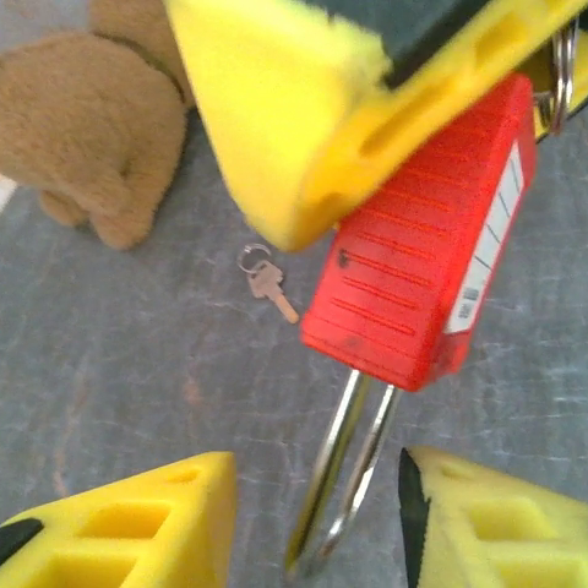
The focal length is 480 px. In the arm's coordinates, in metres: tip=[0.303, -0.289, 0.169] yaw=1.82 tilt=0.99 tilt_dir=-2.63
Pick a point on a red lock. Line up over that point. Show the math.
Red lock: pixel (414, 257)
Spot straight below the gripper: (445, 516)
Offset right in the picture ≈ 0.029 m, after correcting for the viewing angle (in raw pixels, the point is left of the landing spot)
Offset up in the picture ≈ 0.022 m
Picture right, in the arm's axes = (cos(yaw), sin(yaw)) = (cos(1.82), sin(1.82)) = (-0.247, 0.969)
Picture up, in the arm's axes = (-sin(yaw), cos(yaw)) = (-0.969, -0.247)
Move = offset right × picture right + offset up × picture up = 0.029 × (-0.247, 0.969) + 0.022 × (-0.969, -0.247) = (-0.028, 0.023) m
Target = tip + move = (0.303, -0.289) + (-0.028, 0.023) = (0.275, -0.266) m
Length of the move = √((-0.028)² + 0.023²) = 0.036 m
Lined up already (within 0.02 m)? 0.036 ≥ 0.02, so no
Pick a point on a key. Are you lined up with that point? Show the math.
Key: pixel (263, 278)
Spot straight below the gripper: (445, 516)
Offset right in the picture ≈ -0.096 m
Offset up in the picture ≈ 0.145 m
Picture right, in the arm's axes = (cos(yaw), sin(yaw)) = (cos(1.82), sin(1.82)) = (-0.247, 0.969)
Picture up, in the arm's axes = (-sin(yaw), cos(yaw)) = (-0.969, -0.247)
Move = offset right × picture right + offset up × picture up = -0.096 × (-0.247, 0.969) + 0.145 × (-0.969, -0.247) = (-0.117, -0.129) m
Target = tip + move = (0.303, -0.289) + (-0.117, -0.129) = (0.186, -0.418) m
Length of the move = √((-0.117)² + (-0.129)²) = 0.174 m
Lined up (within 0.02 m)? 0.174 ≥ 0.02, so no
